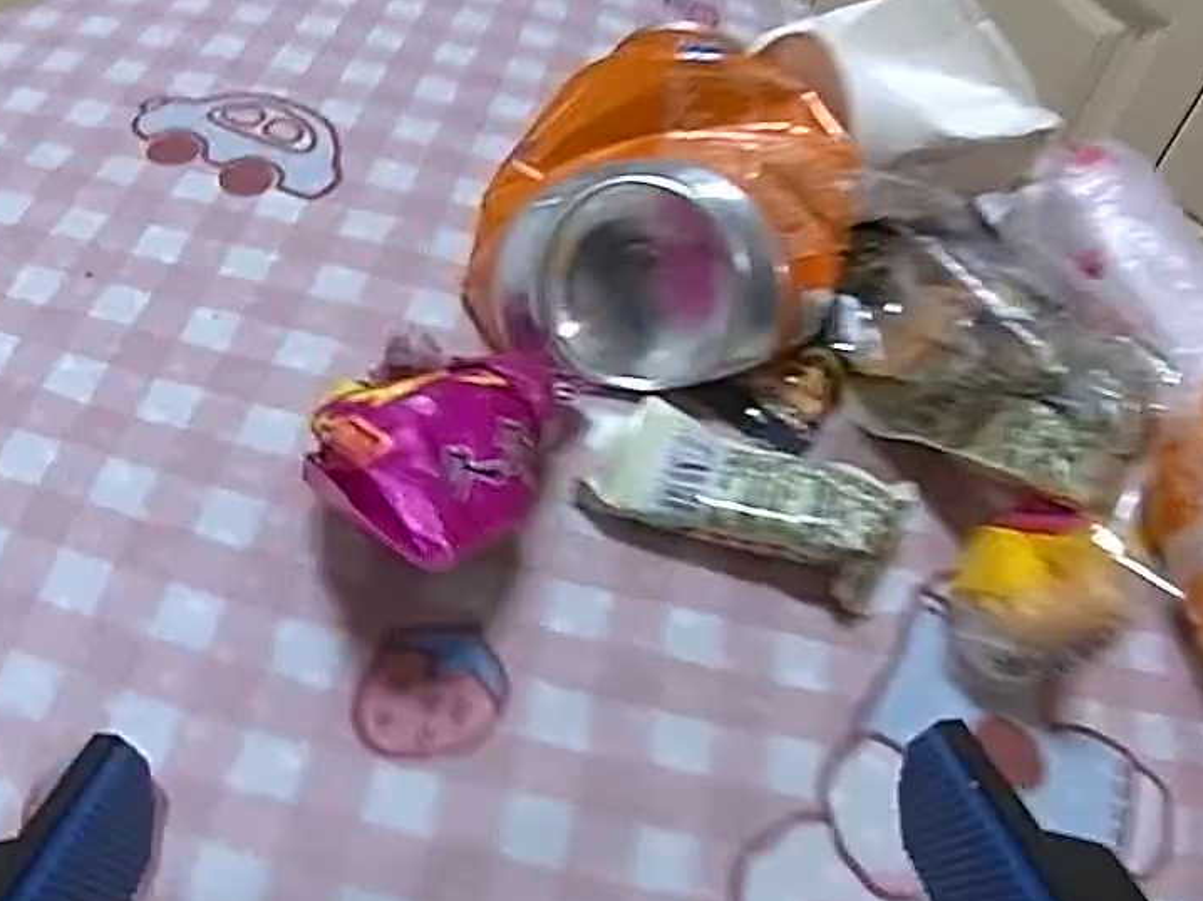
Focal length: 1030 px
the magenta snack wrapper measured width (cm) = 4.4
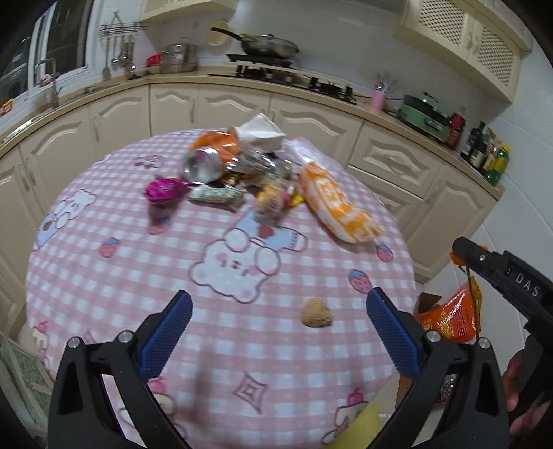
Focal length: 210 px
the orange bag at <348, 222> measured width (cm) = 4.2
